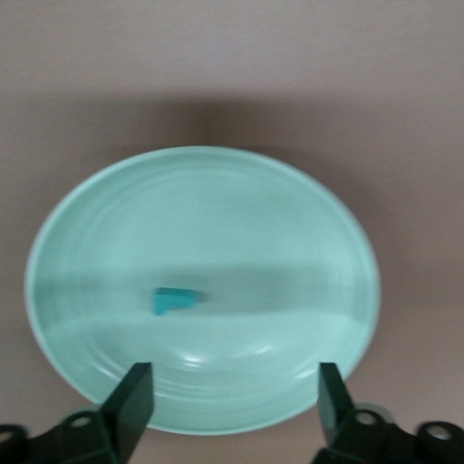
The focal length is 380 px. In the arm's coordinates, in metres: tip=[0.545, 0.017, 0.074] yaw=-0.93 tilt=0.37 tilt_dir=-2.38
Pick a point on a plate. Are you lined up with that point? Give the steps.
Plate: pixel (208, 263)
Where the gripper would land: (235, 279)
Offset right in the image ≈ -0.017 m
Offset up in the image ≈ 0.013 m
Image right, in the arm's axes = (cos(yaw), sin(yaw)) = (cos(-0.93), sin(-0.93)) = (0.598, -0.802)
Image up, in the arm's axes = (-sin(yaw), cos(yaw)) = (0.802, 0.598)
Move = offset right × image right + offset up × image up = -0.017 × (0.598, -0.802) + 0.013 × (0.802, 0.598) = (0.000, 0.021) m
Goal = tip + move = (0.545, 0.017) + (0.000, 0.021) = (0.545, 0.038) m
Length of the move = √(0.000² + 0.021²) = 0.021 m
Lined up (within 0.02 m)? 0.021 ≥ 0.02, so no
